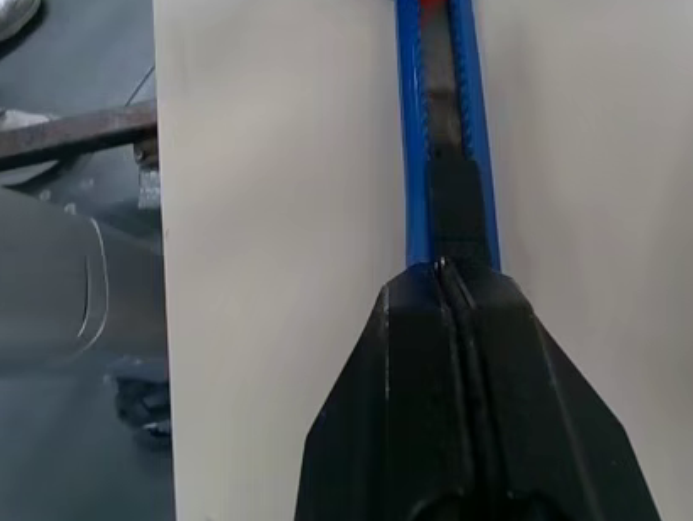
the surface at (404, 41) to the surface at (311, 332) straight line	0.058m.
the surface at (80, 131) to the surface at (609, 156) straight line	0.763m.
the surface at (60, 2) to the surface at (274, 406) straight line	1.020m.
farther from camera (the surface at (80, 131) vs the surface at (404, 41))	The surface at (80, 131).
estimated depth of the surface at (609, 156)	0.120m.
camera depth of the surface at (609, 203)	0.117m.
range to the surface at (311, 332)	0.116m.
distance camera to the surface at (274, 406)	0.113m.
